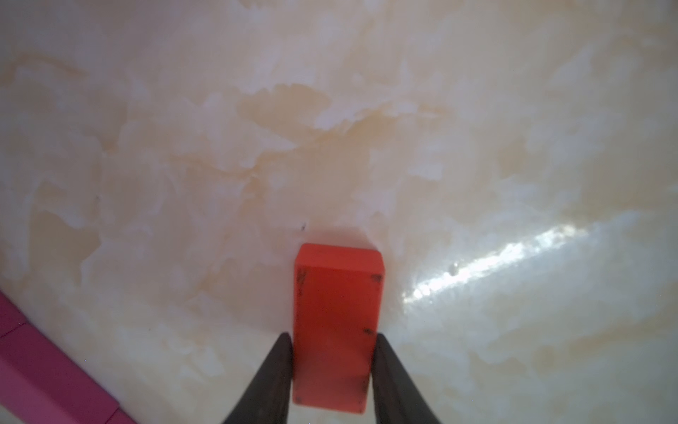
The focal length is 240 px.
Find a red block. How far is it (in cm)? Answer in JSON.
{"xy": [337, 274], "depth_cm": 7.5}
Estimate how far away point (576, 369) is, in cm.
9.3
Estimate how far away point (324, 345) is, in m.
0.08
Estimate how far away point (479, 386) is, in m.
0.10
